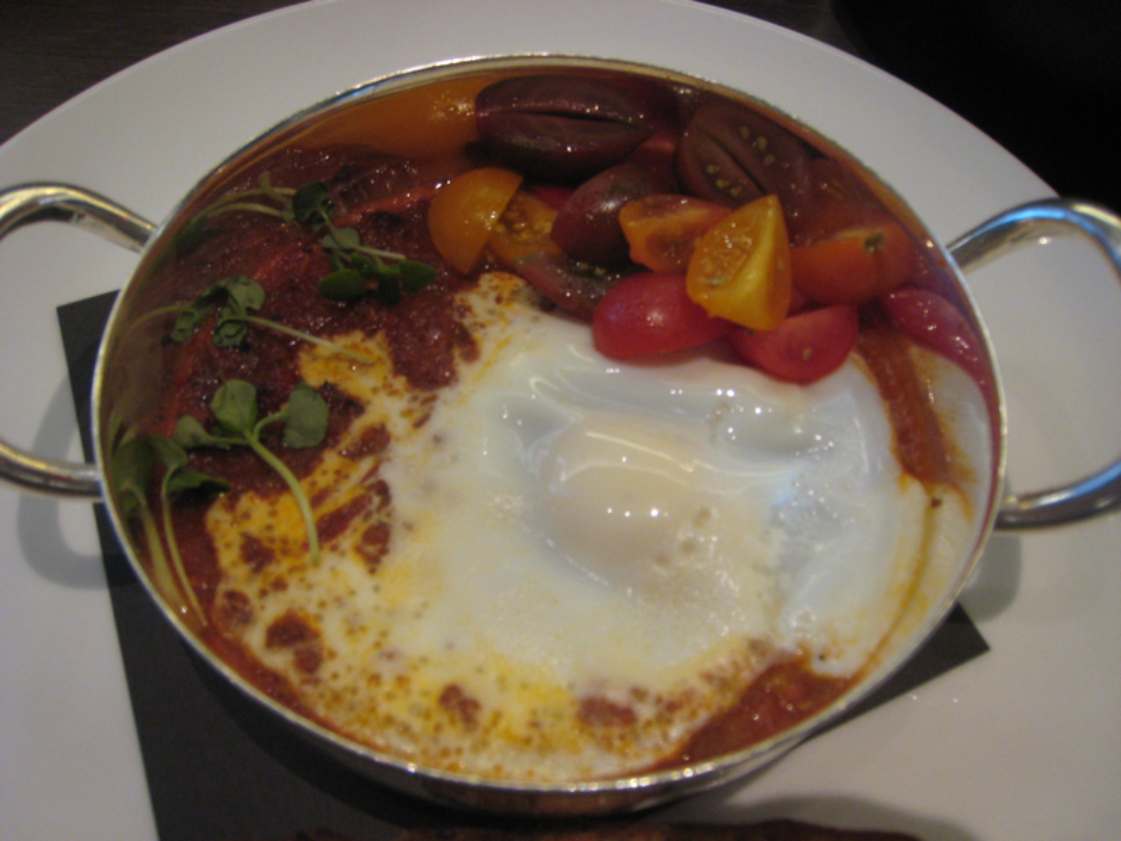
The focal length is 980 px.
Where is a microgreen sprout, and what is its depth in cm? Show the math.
Position in the image: (335, 240)
Endpoints: (217, 201), (425, 285)
Apparent size = sqrt((425 - 217)**2 + (285 - 201)**2) = 224 px
Real size ~ 4.2 cm
Distance = focal length * real size / apparent size = 980 * 4.2 / 224 = 18.4 cm
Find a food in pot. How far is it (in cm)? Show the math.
Position in the image: (552, 428)
Endpoints: (118, 435), (987, 421)
Apparent size = sqrt((987 - 118)**2 + (435 - 421)**2) = 869 px
Real size ~ 14.9 cm
Distance = focal length * real size / apparent size = 980 * 14.9 / 869 = 16.8 cm
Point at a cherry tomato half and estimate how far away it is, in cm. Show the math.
Position in the image: (744, 267)
Endpoints: (734, 321), (757, 199)
Apparent size = sqrt((757 - 734)**2 + (321 - 199)**2) = 124 px
Real size ~ 2.1 cm
Distance = focal length * real size / apparent size = 980 * 2.1 / 124 = 16.6 cm
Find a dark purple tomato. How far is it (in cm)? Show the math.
Position in the image: (561, 125)
Endpoints: (478, 122), (653, 129)
Apparent size = sqrt((653 - 478)**2 + (129 - 122)**2) = 175 px
Real size ~ 3.3 cm
Distance = focal length * real size / apparent size = 980 * 3.3 / 175 = 18.5 cm
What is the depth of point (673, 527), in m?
0.161
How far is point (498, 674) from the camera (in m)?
0.149
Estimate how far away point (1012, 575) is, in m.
0.171
